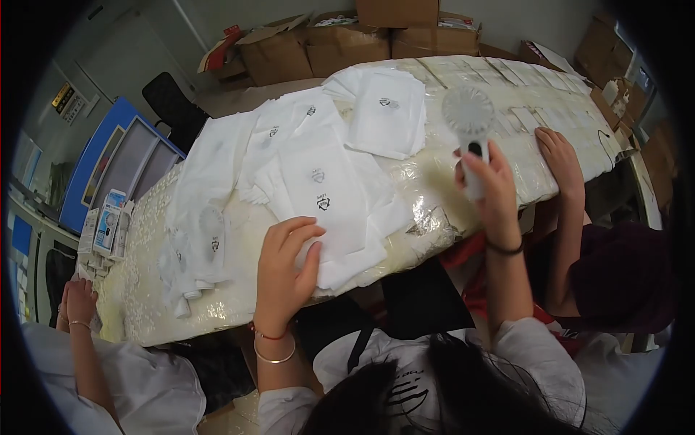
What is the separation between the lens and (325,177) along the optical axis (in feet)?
1.086

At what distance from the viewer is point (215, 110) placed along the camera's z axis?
194.8 centimetres

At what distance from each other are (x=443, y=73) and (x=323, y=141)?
341 mm

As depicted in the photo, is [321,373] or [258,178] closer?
[258,178]

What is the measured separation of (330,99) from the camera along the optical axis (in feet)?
1.294

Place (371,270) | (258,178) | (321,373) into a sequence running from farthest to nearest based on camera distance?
(321,373), (258,178), (371,270)

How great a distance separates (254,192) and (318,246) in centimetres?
17.6

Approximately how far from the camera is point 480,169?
0.693 ft

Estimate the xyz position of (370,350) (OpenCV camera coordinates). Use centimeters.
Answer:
(4.8, 24.6, 40.0)

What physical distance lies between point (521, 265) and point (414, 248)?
165mm

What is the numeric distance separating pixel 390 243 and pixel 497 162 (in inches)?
7.10

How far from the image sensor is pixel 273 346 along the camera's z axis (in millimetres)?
258

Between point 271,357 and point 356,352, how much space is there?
20.2cm

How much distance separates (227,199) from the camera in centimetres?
36.0

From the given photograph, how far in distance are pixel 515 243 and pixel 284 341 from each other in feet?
1.094

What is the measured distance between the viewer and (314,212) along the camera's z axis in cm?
31.8

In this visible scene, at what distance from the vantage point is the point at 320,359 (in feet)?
1.366

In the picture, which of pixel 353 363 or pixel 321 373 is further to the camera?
pixel 321 373

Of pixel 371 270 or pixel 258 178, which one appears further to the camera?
pixel 258 178

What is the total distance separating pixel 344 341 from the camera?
0.432 metres

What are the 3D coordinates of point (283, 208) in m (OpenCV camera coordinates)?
(-0.096, -0.030, 0.331)

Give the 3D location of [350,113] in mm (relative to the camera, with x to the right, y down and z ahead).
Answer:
(7, -214, 376)

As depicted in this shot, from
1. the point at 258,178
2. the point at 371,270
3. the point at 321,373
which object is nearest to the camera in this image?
the point at 371,270
